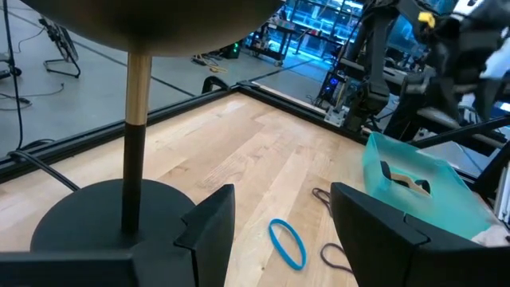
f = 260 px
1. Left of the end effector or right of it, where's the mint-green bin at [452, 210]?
I'd say right.
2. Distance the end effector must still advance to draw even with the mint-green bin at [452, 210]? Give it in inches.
10.0 in in the pointing direction.
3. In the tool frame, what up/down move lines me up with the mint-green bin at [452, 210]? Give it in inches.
It's 7.1 in down in the gripper's frame.
